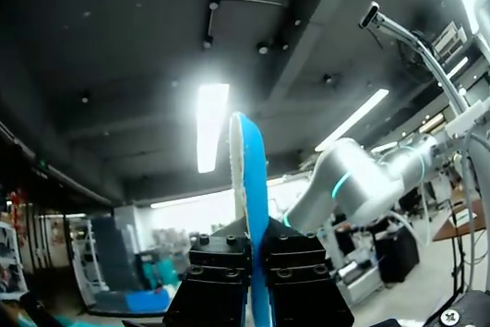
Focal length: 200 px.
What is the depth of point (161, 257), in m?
1.546
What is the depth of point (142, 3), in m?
1.300
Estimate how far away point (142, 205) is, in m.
4.941
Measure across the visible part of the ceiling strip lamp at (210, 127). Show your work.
Real size ≈ 30.8 cm
Opposite edges: (197, 126), (221, 129)
Size in the image = √((221 − 197)² + (129 − 126)²) = 24 px
